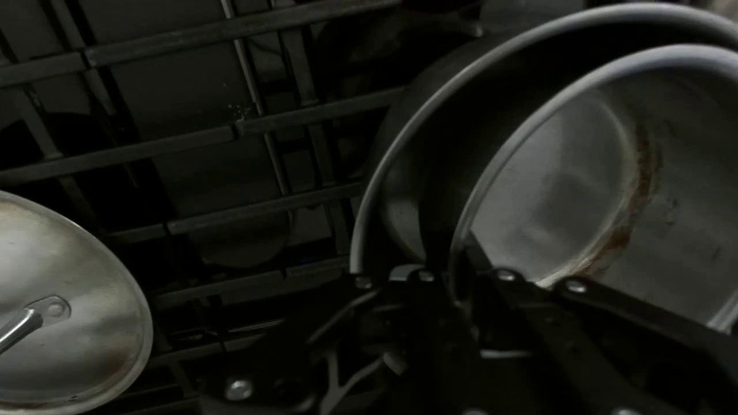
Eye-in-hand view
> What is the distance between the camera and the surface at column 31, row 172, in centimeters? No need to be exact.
~24 centimeters
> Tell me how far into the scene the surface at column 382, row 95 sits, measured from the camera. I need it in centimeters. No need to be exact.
~24 centimeters
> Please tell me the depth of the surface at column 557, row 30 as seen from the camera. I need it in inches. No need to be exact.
~5 inches
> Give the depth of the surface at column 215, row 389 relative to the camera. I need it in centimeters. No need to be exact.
~8 centimeters
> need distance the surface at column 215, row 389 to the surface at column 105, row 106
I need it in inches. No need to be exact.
~9 inches
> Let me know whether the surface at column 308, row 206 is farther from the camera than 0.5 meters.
no
